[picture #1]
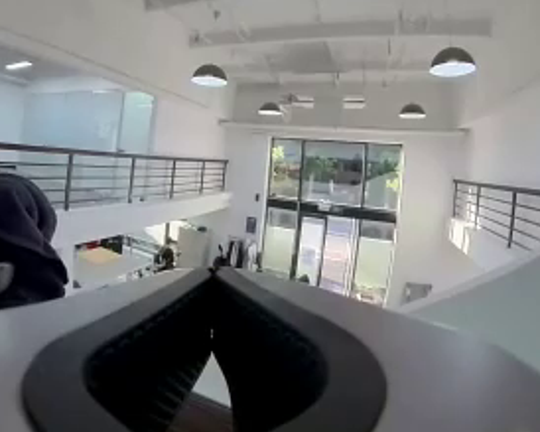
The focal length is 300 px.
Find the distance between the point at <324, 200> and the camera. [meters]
6.96m
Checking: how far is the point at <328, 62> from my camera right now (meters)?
5.06m
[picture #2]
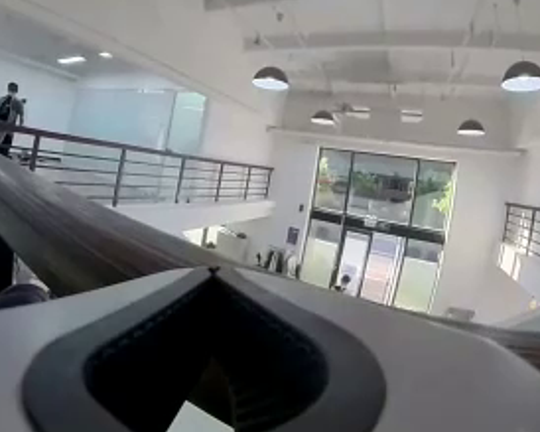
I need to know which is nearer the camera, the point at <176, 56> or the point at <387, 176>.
The point at <176, 56>
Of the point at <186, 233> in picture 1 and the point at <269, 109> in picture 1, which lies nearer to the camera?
The point at <269, 109> in picture 1
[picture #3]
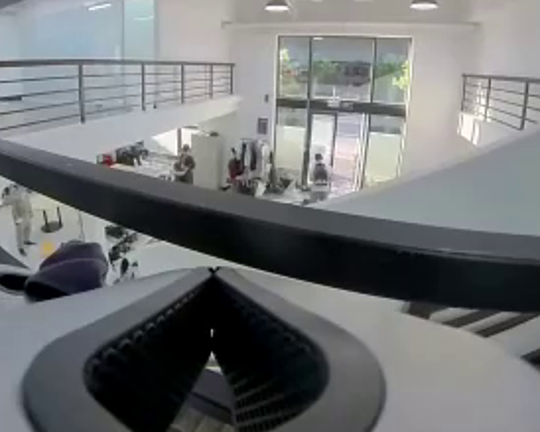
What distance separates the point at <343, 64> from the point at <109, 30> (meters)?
4.86m
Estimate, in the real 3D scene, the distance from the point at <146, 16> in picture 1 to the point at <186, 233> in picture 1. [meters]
5.25m
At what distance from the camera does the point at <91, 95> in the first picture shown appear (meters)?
4.44m
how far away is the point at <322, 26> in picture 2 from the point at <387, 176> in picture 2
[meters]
3.63m
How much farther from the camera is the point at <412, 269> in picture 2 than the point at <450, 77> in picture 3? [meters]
1.05m
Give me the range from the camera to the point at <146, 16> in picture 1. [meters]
3.64m
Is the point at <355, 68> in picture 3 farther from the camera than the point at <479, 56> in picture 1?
Yes
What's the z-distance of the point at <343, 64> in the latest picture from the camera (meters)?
6.03m
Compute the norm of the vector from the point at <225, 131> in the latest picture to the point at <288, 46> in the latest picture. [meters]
2.58m
